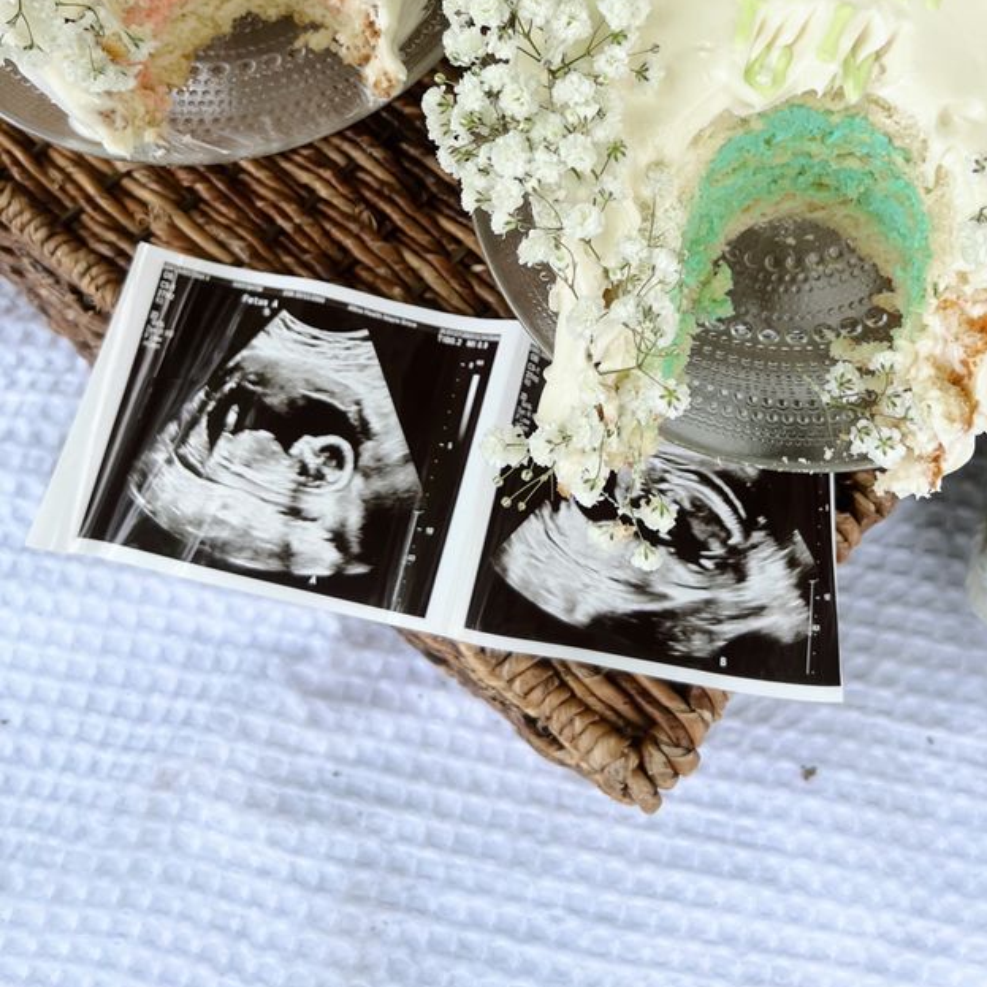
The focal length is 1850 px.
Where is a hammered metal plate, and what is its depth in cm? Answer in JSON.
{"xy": [788, 342], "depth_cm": 48.1}
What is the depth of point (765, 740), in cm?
58.0
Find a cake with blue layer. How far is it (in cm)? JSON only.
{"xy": [840, 119], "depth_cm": 43.3}
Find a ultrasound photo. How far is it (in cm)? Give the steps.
Pixel: (415, 487)
Opposite edges: (92, 385), (834, 620)
Apparent size = sqrt((834 - 92)^2 + (620 - 385)^2) = 778 px
Actual size ≈ 21.2 cm
Distance = focal length * actual size / apparent size = 1850 * 21.2 / 778 = 50.4 cm
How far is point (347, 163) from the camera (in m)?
0.517
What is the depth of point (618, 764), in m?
0.479
